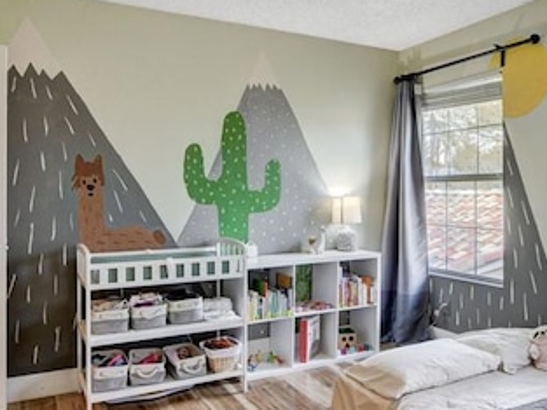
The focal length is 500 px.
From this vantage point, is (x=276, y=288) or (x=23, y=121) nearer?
(x=23, y=121)

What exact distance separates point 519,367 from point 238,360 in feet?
5.35

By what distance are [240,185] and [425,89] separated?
1725 millimetres

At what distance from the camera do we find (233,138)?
11.5 ft

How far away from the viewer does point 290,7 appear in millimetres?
3205

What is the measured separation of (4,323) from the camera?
9.10ft

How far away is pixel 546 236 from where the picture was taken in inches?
123

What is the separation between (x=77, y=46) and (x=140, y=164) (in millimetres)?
817

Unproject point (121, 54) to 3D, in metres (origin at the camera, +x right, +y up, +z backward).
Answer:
(-0.97, 0.97, -3.18)

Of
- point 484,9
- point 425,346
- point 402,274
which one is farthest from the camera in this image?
point 402,274

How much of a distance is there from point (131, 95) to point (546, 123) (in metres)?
2.64

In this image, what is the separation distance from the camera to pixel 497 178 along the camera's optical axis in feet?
11.4

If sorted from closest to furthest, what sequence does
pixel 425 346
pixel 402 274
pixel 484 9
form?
pixel 425 346, pixel 484 9, pixel 402 274

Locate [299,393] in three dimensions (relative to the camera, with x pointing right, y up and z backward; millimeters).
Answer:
(164, -1165, -3094)

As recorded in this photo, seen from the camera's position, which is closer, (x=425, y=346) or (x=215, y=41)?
(x=425, y=346)

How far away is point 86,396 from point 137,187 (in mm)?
1269

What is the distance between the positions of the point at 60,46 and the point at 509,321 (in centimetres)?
339

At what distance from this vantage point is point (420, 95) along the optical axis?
403cm

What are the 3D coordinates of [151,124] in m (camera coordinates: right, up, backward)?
(-0.80, 0.53, -3.26)

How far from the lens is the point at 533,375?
104 inches

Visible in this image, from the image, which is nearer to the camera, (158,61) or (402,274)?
(158,61)

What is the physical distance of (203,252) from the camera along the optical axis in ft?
11.1

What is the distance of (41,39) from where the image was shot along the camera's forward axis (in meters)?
2.98
